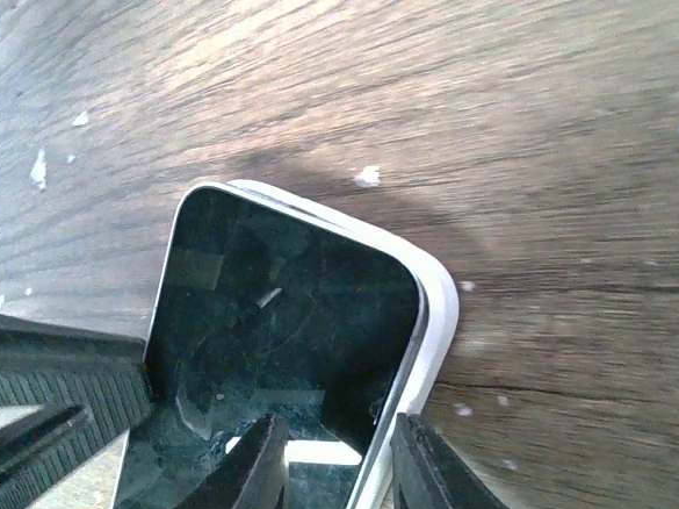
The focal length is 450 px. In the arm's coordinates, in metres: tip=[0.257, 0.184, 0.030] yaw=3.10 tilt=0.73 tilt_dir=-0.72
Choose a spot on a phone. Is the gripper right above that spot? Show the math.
Phone: at (297, 313)
Where the gripper would land: (351, 436)
Error right in the image ≈ -0.013 m
Error up in the image ≈ 0.027 m
Image right, in the arm's axes = (cos(yaw), sin(yaw)) = (cos(3.10), sin(3.10)) = (-0.999, 0.042)
Image up, in the arm's axes = (-sin(yaw), cos(yaw)) = (-0.042, -0.999)
Move = error right × image right + error up × image up = -0.013 × (-0.999, 0.042) + 0.027 × (-0.042, -0.999) = (0.012, -0.028) m
New position = tip + move = (0.257, 0.184) + (0.012, -0.028) = (0.269, 0.156) m
Distance to move = √(0.012² + (-0.028)²) = 0.030 m
Lined up (within 0.02 m)? 0.030 ≥ 0.02, so no
